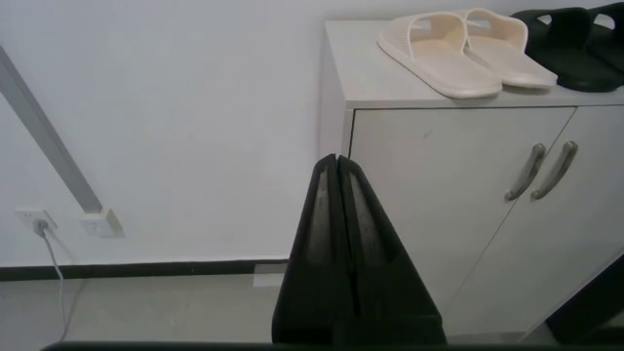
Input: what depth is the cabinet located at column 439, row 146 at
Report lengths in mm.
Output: 319mm or so.
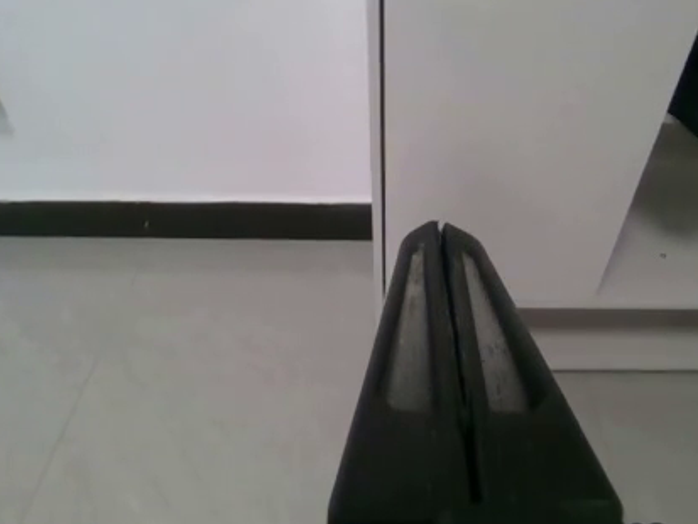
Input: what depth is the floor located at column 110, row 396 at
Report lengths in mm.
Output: 629mm or so.
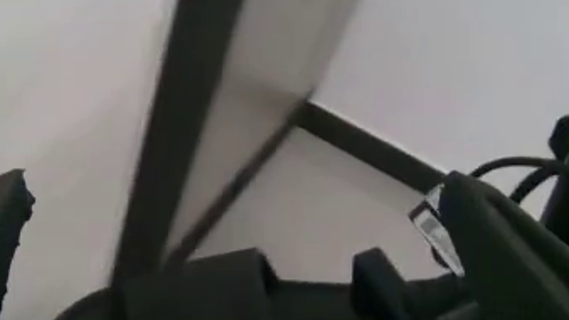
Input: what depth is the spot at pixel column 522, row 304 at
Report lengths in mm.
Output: 101mm or so.
